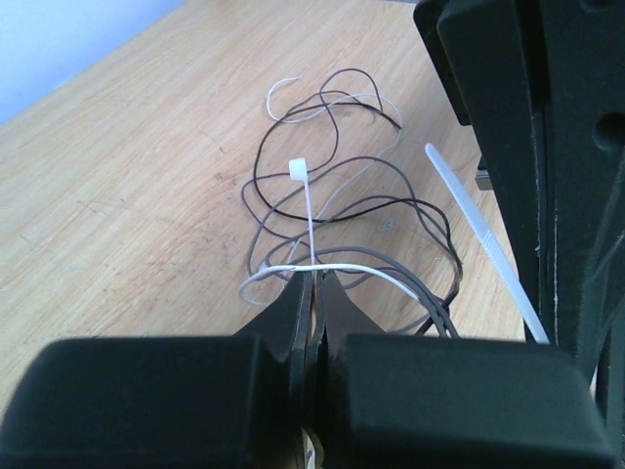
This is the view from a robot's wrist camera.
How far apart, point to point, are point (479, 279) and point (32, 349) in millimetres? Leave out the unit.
354

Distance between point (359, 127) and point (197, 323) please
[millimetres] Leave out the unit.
266

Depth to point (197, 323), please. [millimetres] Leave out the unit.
297

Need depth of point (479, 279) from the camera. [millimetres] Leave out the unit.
294

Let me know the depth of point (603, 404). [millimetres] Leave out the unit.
233

